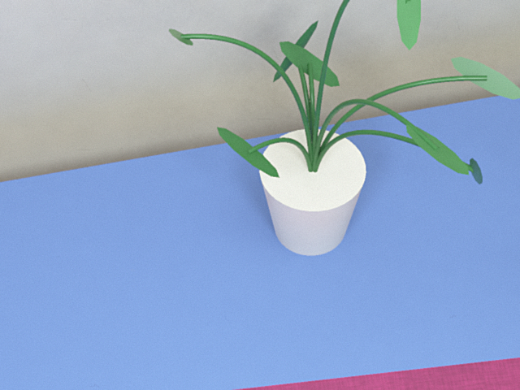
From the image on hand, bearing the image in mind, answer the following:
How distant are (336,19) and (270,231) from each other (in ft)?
0.902

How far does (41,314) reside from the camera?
126.5 centimetres

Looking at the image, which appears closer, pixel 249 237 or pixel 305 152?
pixel 305 152

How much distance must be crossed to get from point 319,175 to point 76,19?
246mm

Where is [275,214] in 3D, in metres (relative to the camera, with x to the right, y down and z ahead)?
(0.012, 0.015, 1.269)

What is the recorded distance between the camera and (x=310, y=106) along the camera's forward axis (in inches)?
48.29

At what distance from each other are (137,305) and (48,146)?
0.737ft

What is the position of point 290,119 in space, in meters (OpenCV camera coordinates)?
(0.029, -0.071, 1.471)

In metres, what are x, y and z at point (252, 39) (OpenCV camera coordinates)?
(-0.007, -0.136, 1.375)

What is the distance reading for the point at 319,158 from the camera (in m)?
1.239

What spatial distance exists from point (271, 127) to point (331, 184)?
23.6 cm

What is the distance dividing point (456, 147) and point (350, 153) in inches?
5.66

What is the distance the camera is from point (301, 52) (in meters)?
1.233

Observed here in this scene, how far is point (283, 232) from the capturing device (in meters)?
1.284

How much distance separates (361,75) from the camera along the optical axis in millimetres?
1446

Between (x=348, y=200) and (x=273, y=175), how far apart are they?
3.42 inches

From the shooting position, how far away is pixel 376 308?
1.268m

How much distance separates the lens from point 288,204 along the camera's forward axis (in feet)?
4.058

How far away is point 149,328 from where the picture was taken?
1.256m
